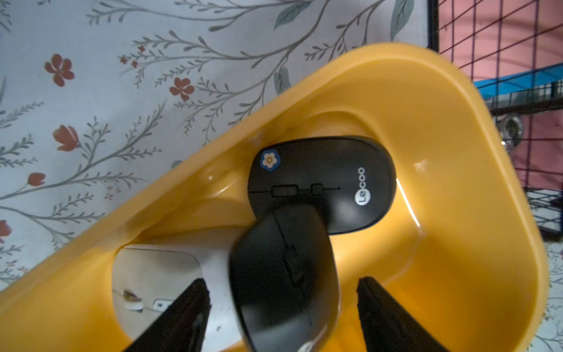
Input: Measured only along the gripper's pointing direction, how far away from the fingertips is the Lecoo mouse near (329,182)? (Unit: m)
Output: Roughly 0.034 metres.
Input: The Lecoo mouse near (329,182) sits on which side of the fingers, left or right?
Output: Confirmed: right.
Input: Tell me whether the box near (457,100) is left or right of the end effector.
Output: right
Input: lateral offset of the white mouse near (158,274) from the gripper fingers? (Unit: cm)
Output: Roughly 6.4 centimetres left for the white mouse near (158,274).
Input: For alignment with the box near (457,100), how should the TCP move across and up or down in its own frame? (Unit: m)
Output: The sideways and vertical offset from the gripper's axis to the box near (457,100) is 0.074 metres right and 0.077 metres up.
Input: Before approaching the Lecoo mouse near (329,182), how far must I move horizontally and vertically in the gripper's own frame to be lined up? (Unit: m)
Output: To center the Lecoo mouse near (329,182) on the tool axis, the gripper moves 0.027 metres right and 0.035 metres up.
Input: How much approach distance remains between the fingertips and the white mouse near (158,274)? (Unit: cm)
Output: Roughly 0.8 centimetres.
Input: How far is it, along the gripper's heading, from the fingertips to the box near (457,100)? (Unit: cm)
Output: Close to 2.5 centimetres.
